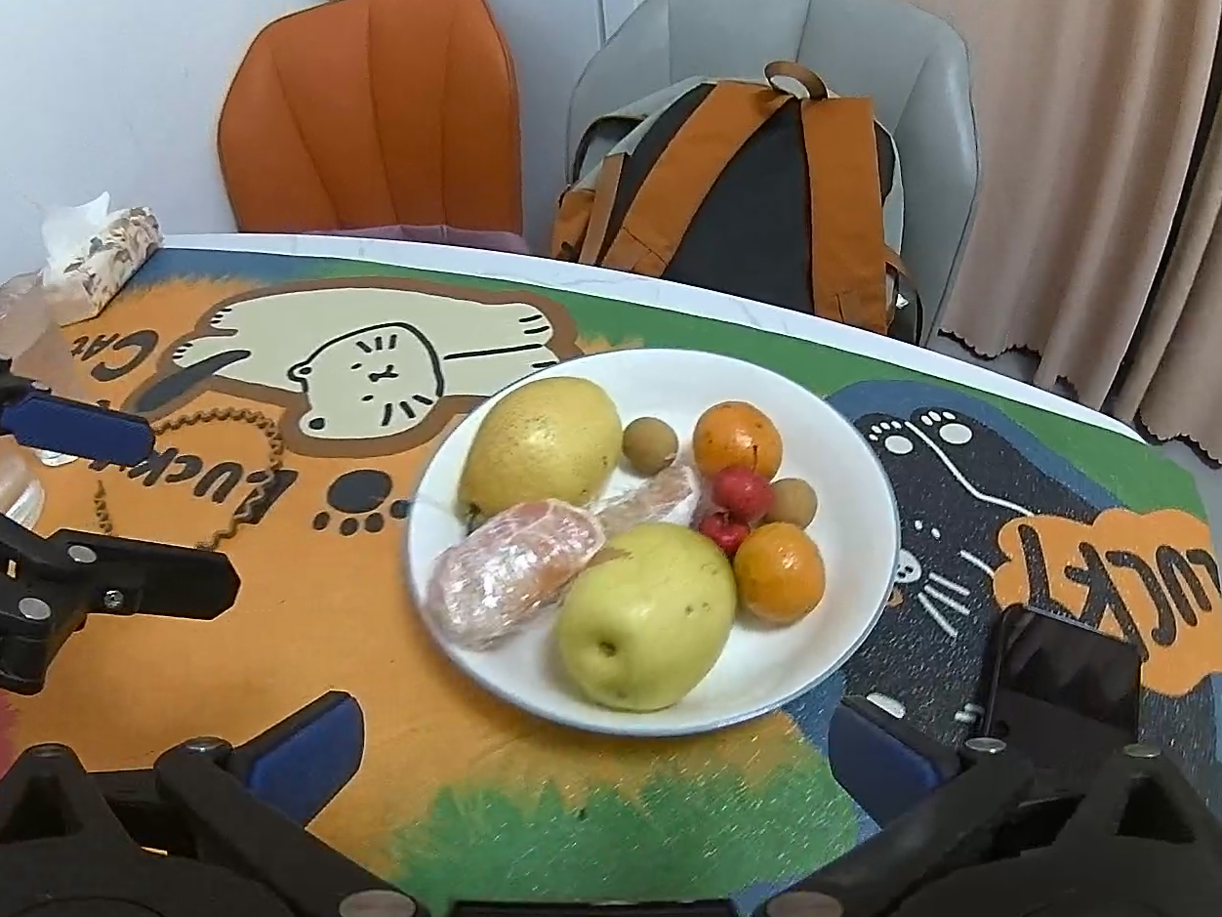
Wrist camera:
Which horizontal direction in the frame leads the green pear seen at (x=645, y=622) to the black phone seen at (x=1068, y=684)?
Answer:
right
Compared to the black phone, does the white bowl seen at (x=764, y=666) lie to the left or the right in this wrist-camera image?
Answer:
left
Looking at the gripper camera image, is the green pear wider than 40 mm?
Answer:
Yes
